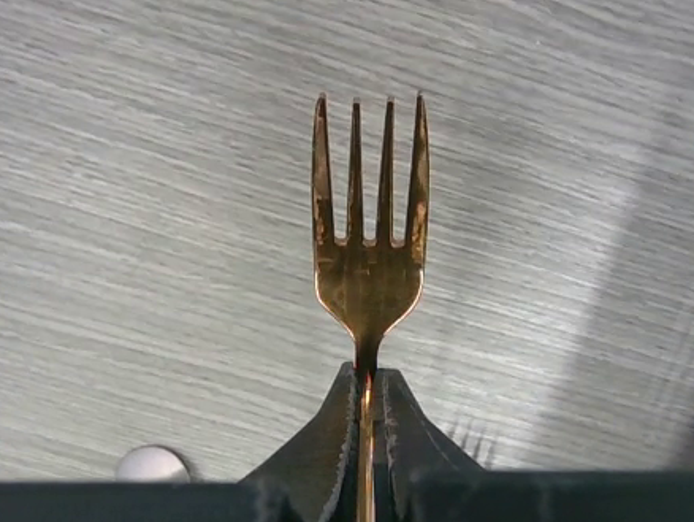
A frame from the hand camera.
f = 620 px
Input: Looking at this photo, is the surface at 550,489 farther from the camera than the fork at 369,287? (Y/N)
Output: N
